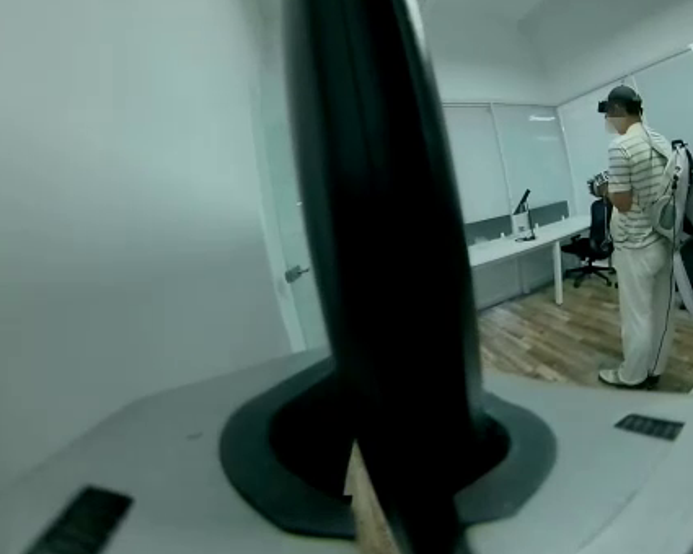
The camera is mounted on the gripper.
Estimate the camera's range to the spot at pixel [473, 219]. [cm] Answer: About 226.2 centimeters
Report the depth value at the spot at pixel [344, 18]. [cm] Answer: About 4.7 centimeters
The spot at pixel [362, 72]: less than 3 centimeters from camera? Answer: No
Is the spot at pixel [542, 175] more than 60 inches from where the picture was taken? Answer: Yes
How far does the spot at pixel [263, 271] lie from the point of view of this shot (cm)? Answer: About 120.1 centimeters
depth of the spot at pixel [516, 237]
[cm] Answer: About 216.7 centimeters
